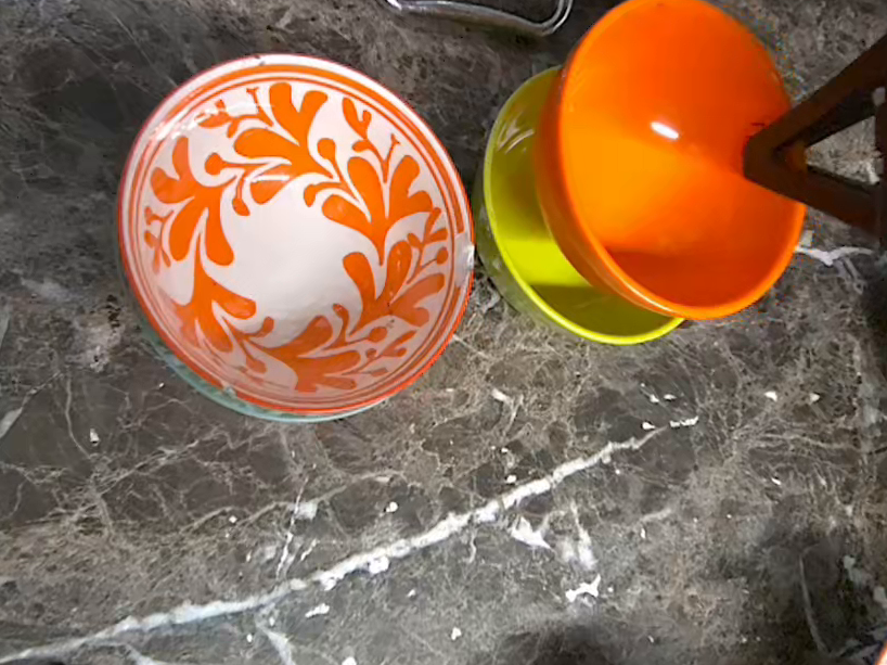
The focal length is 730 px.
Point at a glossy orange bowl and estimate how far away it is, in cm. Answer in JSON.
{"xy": [669, 232], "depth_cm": 30.7}
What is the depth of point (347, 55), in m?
0.33
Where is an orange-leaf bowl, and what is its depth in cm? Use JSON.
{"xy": [293, 205], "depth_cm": 27.6}
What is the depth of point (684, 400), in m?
0.36
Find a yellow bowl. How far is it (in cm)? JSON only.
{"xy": [545, 291], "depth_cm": 29.8}
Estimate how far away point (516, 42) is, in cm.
36.3
